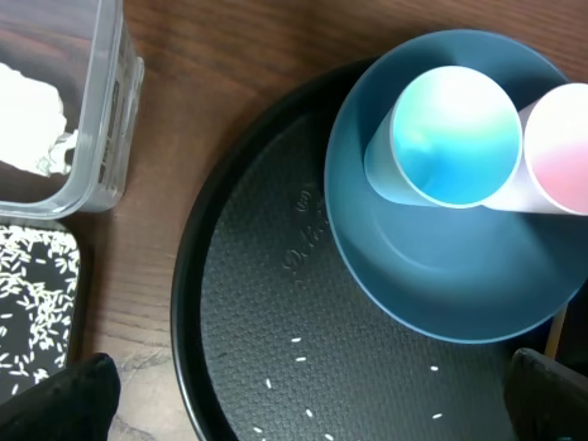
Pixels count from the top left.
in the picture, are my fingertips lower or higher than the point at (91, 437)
higher

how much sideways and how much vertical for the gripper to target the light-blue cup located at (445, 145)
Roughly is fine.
right: 86 mm / up: 3 mm

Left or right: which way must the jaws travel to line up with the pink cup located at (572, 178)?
right

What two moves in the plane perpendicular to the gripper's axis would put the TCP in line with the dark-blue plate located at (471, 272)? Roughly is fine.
right: 118 mm / down: 91 mm

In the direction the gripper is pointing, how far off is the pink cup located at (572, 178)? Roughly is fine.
151 mm

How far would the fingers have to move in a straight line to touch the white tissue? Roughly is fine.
244 mm

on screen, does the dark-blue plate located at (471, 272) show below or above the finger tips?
above

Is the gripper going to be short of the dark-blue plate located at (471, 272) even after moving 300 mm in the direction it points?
no

